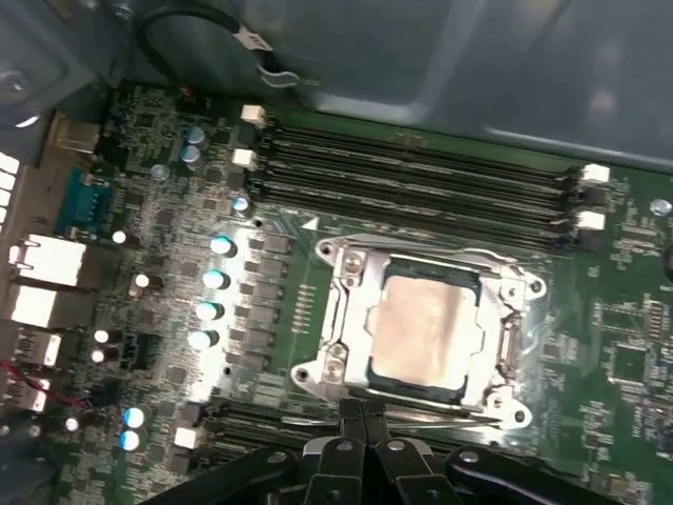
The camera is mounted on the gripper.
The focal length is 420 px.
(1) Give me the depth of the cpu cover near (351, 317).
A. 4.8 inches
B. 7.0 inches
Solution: B
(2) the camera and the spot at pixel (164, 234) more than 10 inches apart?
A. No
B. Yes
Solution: A
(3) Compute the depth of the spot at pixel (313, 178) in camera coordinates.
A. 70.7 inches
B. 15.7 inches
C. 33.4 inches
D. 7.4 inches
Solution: D
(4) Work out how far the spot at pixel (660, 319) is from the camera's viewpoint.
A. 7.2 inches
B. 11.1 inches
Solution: A
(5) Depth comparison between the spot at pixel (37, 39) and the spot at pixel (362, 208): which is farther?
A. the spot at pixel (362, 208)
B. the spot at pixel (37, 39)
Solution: A
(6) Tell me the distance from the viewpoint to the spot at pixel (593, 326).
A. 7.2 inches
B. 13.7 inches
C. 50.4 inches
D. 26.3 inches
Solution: A
